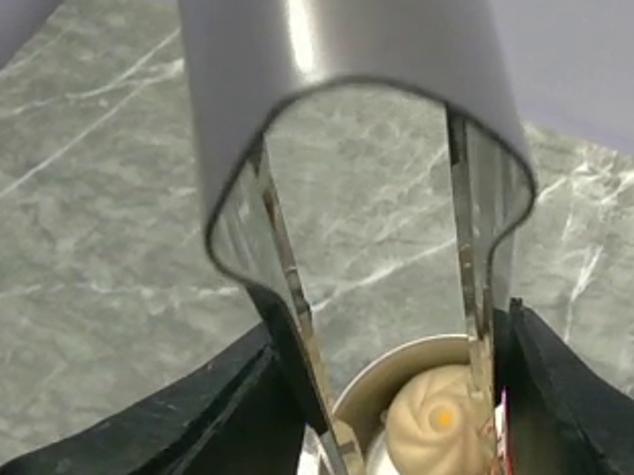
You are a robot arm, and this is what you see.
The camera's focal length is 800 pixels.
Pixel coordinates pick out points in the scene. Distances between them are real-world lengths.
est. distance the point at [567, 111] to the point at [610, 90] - 3.6 cm.
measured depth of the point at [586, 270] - 39.0 cm.
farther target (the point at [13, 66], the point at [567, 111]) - The point at [13, 66].
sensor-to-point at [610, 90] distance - 39.1 cm.
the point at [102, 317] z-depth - 47.4 cm.
